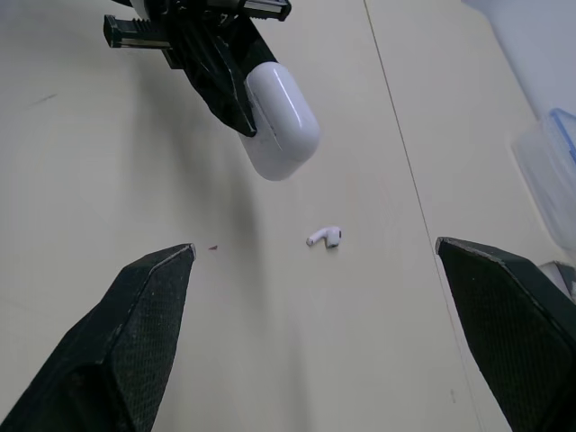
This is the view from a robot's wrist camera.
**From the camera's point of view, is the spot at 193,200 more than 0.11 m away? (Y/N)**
Y

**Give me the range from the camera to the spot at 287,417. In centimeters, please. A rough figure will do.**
It's roughly 22 cm from the lens.

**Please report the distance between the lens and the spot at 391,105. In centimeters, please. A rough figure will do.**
That's 45 cm.

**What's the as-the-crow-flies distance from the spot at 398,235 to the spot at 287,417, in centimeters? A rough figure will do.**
Around 20 cm, point to point.

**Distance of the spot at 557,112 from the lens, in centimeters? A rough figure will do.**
It's 51 cm away.

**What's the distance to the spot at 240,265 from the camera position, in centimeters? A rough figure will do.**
Looks like 25 cm.

